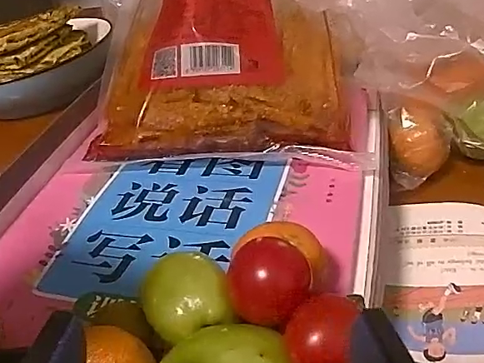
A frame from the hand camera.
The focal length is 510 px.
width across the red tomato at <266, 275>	0.031m
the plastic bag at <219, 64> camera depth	0.316m
